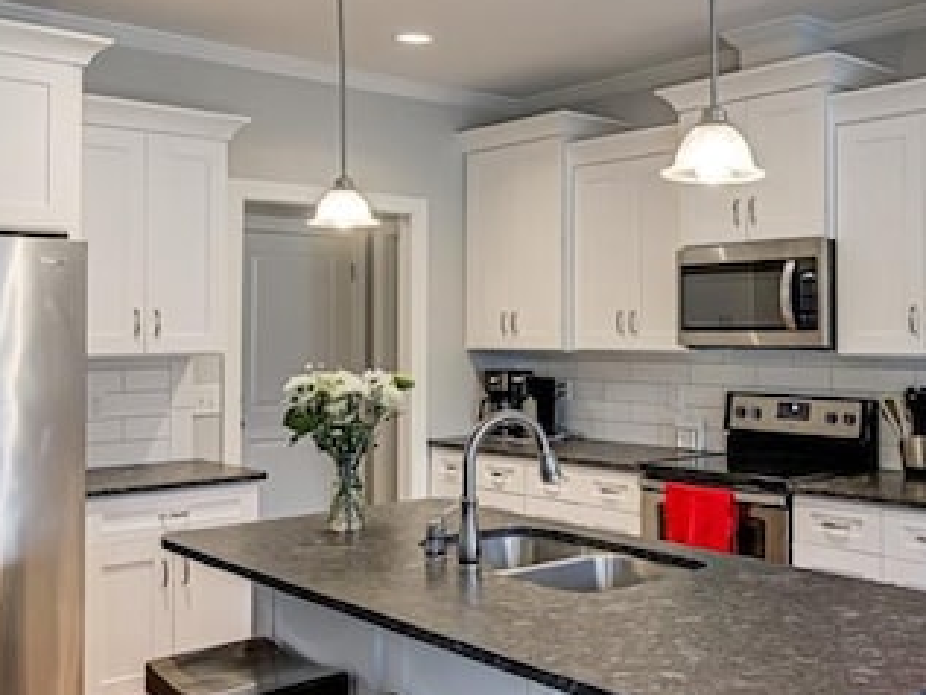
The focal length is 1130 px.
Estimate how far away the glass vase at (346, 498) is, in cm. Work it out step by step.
Edge pixels: (348, 452), (345, 534)
Physical size ≈ 22.3 cm
Size in pixels = √((348 - 345)² + (534 - 452)²) = 82 px
Depth = focal length · physical size / size in pixels = 1130 · 22.3 / 82 = 307.3 cm
